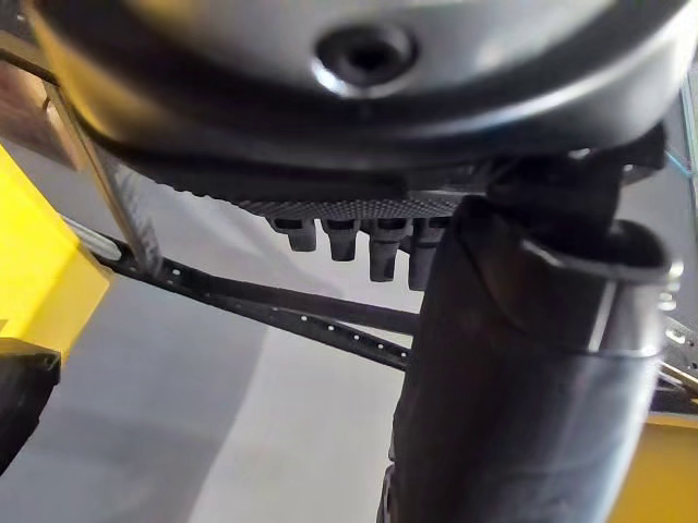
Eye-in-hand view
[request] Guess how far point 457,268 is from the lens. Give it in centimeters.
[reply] The depth of point 457,268 is 6.4cm.
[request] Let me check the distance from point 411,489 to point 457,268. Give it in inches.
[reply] The real-world distance between point 411,489 and point 457,268 is approximately 2.1in.
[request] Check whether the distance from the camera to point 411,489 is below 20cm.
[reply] yes
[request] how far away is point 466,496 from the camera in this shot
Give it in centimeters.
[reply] In camera coordinates, point 466,496 has a depth of 6.6cm.
